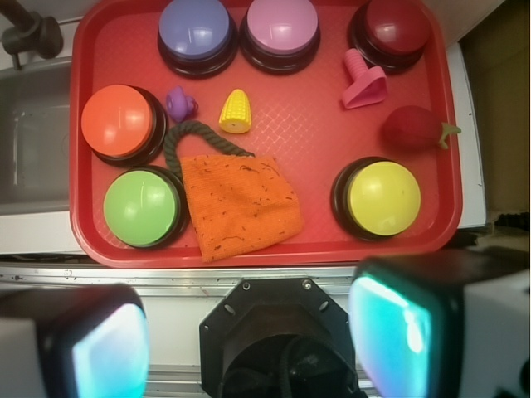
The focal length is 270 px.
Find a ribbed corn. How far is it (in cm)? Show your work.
Pixel: (235, 118)
Opposite edges: (235, 89), (235, 133)
Span in the image = 133 - 89 = 44 px
Physical span ~ 4.2 cm
Distance = focal length * physical span / span in the image = 270 * 4.2 / 44 = 25.8 cm
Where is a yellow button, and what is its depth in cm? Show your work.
Pixel: (384, 191)
Opposite edges: (358, 173), (410, 224)
Span in the image = sqrt((410 - 358)**2 + (224 - 173)**2) = 73 px
Physical span ~ 7.0 cm
Distance = focal length * physical span / span in the image = 270 * 7.0 / 73 = 25.9 cm
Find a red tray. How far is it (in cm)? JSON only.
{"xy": [303, 128], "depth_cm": 29.3}
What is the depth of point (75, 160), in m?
0.277
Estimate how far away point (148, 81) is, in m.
0.294
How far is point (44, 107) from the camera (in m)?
0.293
